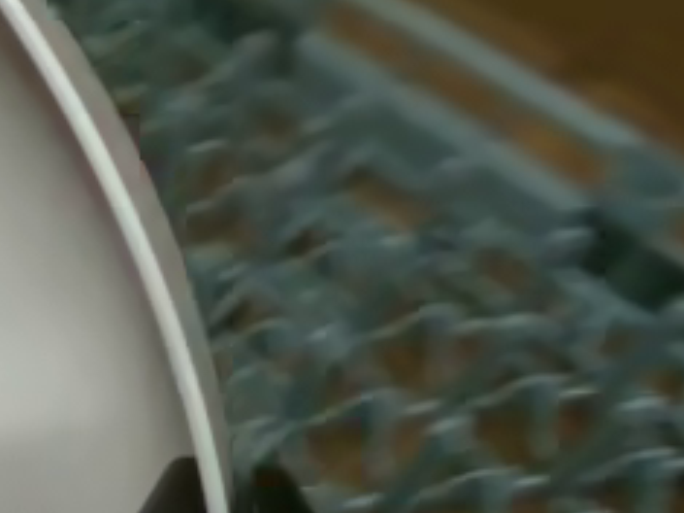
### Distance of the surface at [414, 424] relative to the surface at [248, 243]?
Approximately 108 mm.

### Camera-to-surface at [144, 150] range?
Approximately 455 mm.

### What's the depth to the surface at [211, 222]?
Approximately 440 mm.

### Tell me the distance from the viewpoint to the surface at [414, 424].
Approximately 413 mm.

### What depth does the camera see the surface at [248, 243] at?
Approximately 438 mm.

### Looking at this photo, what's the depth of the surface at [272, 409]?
Approximately 403 mm.

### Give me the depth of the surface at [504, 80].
Approximately 417 mm.

